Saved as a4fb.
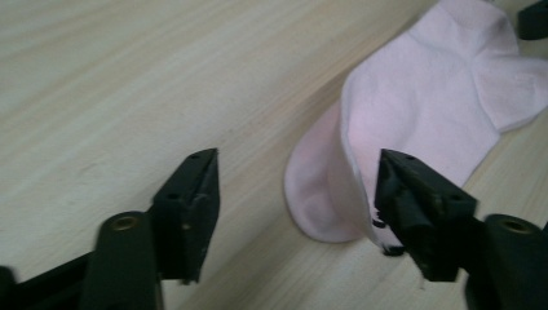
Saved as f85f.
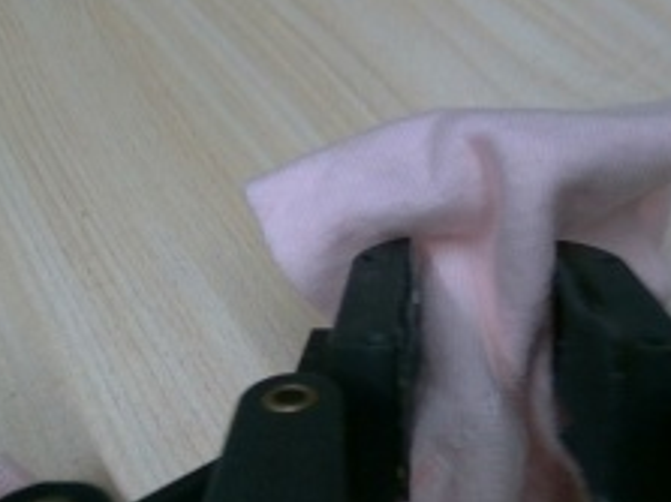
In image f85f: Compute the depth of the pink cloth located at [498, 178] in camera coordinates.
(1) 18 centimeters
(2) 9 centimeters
(2)
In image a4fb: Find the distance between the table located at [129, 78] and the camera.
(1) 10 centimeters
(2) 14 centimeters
(2)
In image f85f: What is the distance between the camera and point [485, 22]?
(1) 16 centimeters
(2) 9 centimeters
(1)
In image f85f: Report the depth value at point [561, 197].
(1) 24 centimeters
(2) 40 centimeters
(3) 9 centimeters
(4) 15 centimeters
(3)
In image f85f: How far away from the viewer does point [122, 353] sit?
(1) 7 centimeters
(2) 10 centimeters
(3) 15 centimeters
(3)
